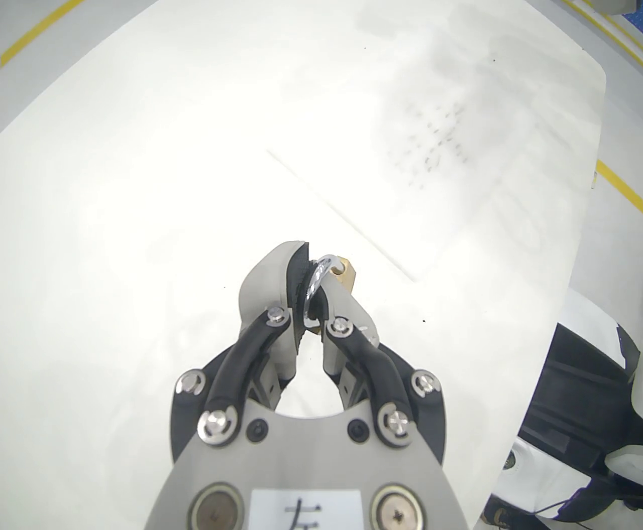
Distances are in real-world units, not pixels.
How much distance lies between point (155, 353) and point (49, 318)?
0.311ft

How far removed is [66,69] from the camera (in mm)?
223

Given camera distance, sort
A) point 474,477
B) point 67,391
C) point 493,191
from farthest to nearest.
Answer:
point 493,191 → point 474,477 → point 67,391

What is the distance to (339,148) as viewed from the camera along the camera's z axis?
0.811ft

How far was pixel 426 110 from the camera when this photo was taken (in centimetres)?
27.2

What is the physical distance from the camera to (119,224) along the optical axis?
8.09 inches

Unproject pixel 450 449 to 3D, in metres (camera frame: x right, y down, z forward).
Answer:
(0.128, 0.171, 0.213)

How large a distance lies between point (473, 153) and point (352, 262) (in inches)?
7.91

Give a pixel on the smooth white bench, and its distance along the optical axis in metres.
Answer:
(200, 149), 0.228 metres

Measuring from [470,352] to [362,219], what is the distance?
0.170 metres

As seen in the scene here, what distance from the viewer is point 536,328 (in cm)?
24.9

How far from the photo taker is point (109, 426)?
0.177 metres

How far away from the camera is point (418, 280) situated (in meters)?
0.236

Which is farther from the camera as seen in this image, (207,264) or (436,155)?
(436,155)

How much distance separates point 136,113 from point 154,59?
71 millimetres

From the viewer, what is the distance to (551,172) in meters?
0.290

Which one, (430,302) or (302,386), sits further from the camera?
(430,302)

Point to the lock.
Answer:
[346, 274]

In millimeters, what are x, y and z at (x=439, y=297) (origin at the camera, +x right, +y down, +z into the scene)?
(126, 31, 236)
